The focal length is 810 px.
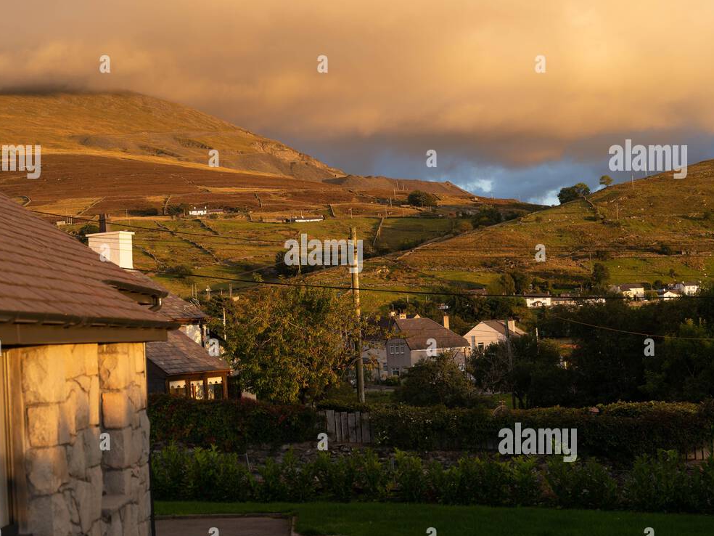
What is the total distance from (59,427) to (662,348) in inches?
1111

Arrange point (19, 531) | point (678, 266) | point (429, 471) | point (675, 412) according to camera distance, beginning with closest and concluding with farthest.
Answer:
point (19, 531) → point (429, 471) → point (675, 412) → point (678, 266)

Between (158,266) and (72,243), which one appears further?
(158,266)

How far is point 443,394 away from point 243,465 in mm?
16008

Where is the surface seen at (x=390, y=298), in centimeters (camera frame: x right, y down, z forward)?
(290, 267, 7158)

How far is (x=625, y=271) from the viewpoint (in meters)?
64.0

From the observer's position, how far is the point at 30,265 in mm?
6703

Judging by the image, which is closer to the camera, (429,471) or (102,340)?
(102,340)

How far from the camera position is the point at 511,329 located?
63.9 meters

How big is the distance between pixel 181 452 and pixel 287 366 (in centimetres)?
1177

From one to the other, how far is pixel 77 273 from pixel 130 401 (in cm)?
151

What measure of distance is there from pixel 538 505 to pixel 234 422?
950 centimetres

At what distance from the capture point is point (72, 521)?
21.8 feet

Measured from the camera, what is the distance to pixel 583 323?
1366 inches

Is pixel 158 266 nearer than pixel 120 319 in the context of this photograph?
No

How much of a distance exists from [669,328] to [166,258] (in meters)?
38.3

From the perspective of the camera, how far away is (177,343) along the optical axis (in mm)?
30571

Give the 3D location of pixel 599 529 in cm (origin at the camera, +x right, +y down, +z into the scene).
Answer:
(395, 425, 1325)

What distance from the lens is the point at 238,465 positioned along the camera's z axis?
1924cm

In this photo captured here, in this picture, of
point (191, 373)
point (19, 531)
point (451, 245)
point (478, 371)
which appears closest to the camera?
point (19, 531)

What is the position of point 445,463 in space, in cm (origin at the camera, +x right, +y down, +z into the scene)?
(233, 517, 2137)

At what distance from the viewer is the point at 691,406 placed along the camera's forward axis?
2152 cm

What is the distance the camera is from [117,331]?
743 centimetres
